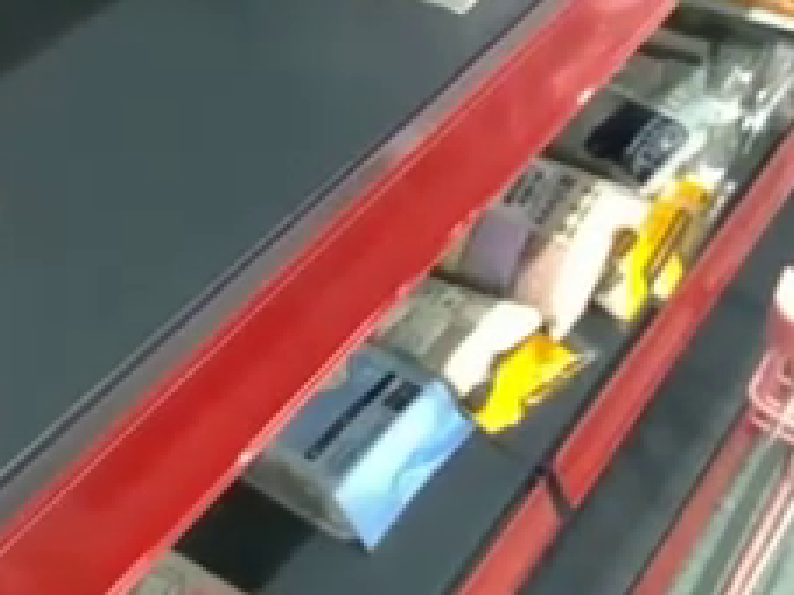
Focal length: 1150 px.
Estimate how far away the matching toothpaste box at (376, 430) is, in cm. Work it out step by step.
True size ≈ 12.8 cm
Opposite edges: (305, 514), (427, 371)
Apparent size = sqrt((427 - 305)^2 + (514 - 371)^2) = 188 px
Depth = focal length * true size / apparent size = 1150 * 12.8 / 188 = 78.3 cm
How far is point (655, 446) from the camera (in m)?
1.270
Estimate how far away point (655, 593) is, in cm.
116.2
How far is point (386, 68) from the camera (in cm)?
40.3
